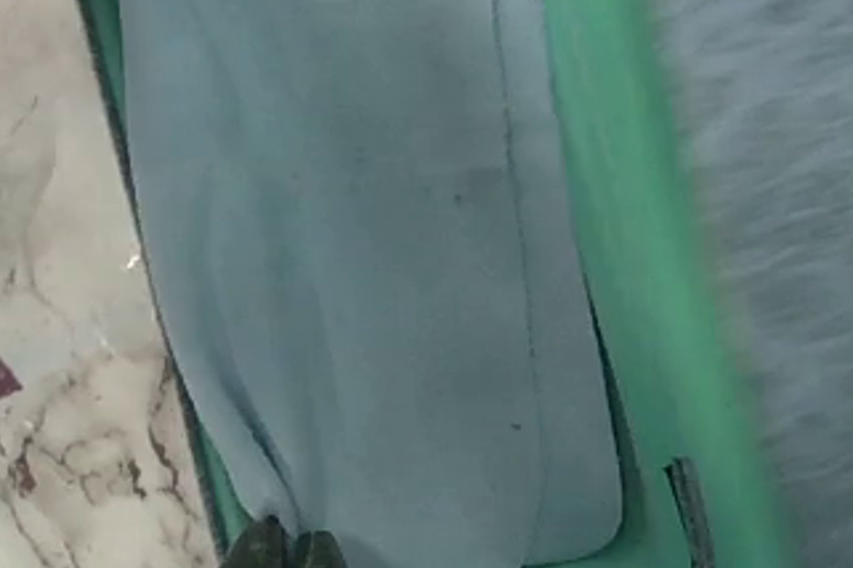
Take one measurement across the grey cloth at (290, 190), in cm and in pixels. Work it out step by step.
Actual size ≈ 6.2 cm
Edges: (142, 214), (559, 147)
Size in the image = sqrt((559 - 142)^2 + (214 - 147)^2) = 422 px
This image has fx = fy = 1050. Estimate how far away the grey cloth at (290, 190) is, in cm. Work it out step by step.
Depth = focal length * actual size / size in the image = 1050 * 6.2 / 422 = 15.4 cm
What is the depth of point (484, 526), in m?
0.149
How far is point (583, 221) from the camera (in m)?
0.144
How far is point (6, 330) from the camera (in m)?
0.187
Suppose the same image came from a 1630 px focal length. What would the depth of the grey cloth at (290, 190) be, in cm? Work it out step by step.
Depth = focal length * actual size / size in the image = 1630 * 6.2 / 422 = 23.9 cm
